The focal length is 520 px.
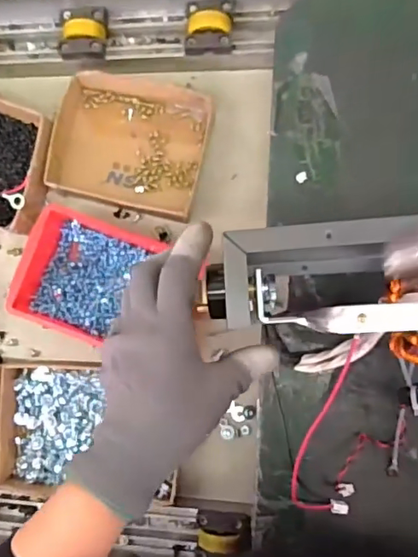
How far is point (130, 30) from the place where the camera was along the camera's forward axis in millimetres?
643

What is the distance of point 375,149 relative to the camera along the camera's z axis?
575mm

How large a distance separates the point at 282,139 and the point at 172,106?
0.547ft

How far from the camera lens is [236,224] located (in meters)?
0.628

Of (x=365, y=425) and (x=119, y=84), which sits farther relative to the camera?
(x=119, y=84)

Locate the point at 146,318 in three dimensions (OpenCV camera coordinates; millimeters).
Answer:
(-40, 26, 318)

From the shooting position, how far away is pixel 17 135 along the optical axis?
64.6 centimetres

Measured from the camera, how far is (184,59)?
616mm

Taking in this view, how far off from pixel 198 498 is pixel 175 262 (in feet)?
1.170

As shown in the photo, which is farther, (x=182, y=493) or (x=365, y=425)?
(x=182, y=493)

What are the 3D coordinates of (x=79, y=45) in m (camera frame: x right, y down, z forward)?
(-0.152, -0.265, 0.619)

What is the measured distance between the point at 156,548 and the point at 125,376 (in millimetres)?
354

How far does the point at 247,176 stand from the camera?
2.072 ft

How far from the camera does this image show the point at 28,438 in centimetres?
61.7

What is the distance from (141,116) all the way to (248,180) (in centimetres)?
15.2

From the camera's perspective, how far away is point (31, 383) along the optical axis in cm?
61.5

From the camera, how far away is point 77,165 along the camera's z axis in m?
0.655

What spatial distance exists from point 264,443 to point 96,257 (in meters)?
0.296

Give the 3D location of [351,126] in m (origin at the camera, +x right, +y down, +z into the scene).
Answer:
(0.150, -0.158, 0.583)

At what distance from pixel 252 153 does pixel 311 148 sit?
0.108 m
